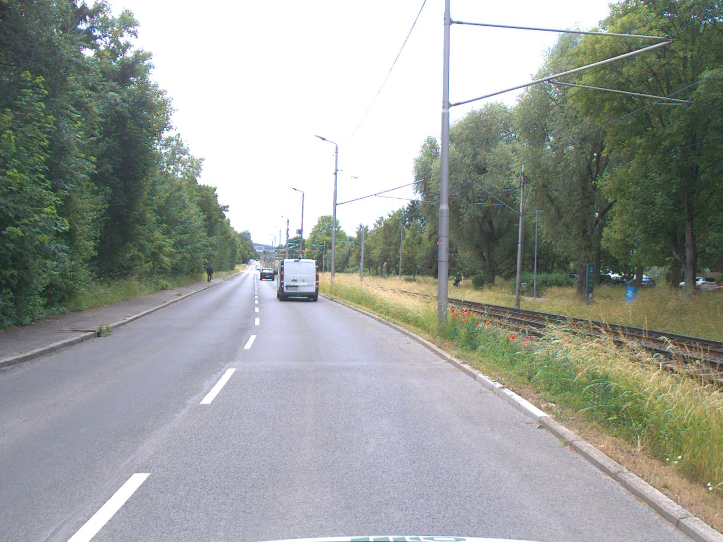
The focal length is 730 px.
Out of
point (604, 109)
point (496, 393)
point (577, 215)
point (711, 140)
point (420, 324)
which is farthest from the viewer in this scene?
point (577, 215)

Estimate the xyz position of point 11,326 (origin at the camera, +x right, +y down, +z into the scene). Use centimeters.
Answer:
(-792, 121, 1662)

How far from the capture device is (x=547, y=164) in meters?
50.3

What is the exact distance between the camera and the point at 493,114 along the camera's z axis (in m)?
68.8

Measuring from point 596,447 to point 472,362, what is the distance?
5481 millimetres

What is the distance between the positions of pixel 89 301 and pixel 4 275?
8.93 m

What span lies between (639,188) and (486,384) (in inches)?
1102

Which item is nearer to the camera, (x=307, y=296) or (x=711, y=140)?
(x=711, y=140)

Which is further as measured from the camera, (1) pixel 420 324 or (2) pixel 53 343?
(1) pixel 420 324

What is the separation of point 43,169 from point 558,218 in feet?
129

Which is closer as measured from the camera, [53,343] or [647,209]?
[53,343]

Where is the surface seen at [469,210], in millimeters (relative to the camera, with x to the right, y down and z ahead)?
(10092, -5350, 67745)

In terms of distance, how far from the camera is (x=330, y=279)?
4031 centimetres

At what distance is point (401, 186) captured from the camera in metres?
43.4

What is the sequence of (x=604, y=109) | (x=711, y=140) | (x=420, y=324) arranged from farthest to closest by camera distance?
(x=604, y=109) → (x=711, y=140) → (x=420, y=324)

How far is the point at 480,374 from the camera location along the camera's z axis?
10371 millimetres

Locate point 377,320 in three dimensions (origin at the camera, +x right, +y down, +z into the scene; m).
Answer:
(0.50, 1.44, 22.20)

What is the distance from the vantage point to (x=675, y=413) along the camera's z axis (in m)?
5.95

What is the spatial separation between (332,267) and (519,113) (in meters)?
20.1

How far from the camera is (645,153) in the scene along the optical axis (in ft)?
117

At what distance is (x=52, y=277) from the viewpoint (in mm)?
18796

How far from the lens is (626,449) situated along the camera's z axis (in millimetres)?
6210

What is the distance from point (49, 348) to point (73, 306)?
9774 millimetres
